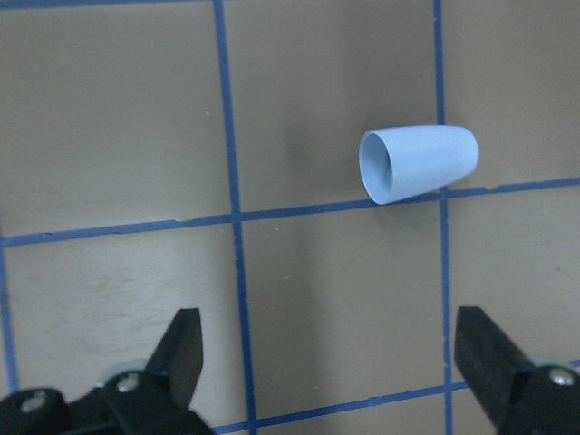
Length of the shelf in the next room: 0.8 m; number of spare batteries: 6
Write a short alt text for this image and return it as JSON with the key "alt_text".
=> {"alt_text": "A pale, cup-like object lying on its side on a tiled surface with blue lines, with dark gripper fingers at the bottom corners"}
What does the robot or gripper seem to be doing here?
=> Possibly approaching an object to pick up
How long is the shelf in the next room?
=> 0.8 m
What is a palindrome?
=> A palindrome is a word or phrase that reads the same forwards and backwards, such as "level".
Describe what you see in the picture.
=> A light bluish-white, hollow object that looks like a cup lies on its side on greyish-beige tiles divided by blue lines, with two black gripper fingers in the lower corners.
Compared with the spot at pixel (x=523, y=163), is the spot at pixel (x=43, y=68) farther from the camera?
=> No.
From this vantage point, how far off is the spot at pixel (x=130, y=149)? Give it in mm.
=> 440
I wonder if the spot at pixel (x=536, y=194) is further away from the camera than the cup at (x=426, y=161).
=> Yes.
